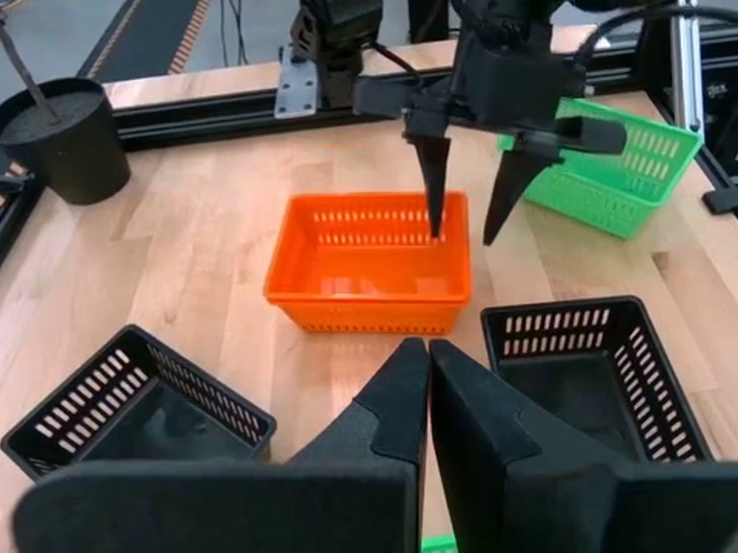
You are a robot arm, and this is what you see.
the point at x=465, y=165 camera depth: 0.541 m
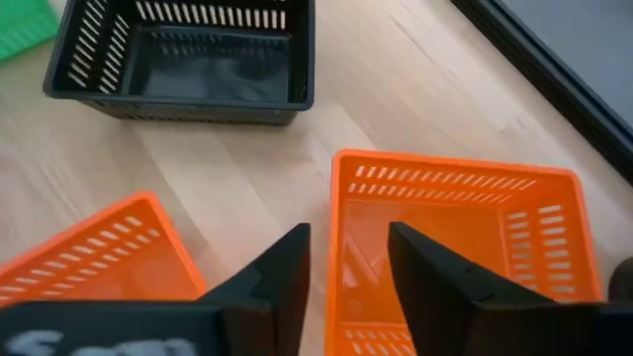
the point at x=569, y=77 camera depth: 0.256 m
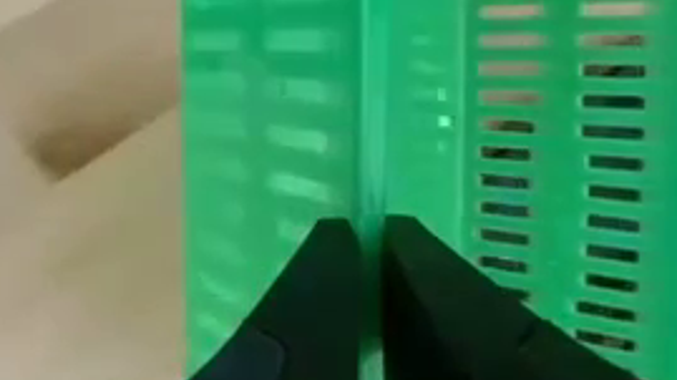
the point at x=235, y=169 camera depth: 0.145 m
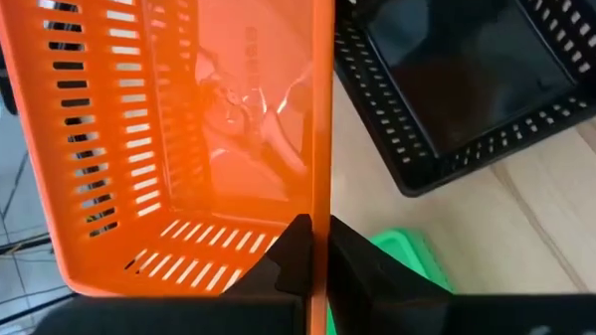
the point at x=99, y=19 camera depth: 0.145 m
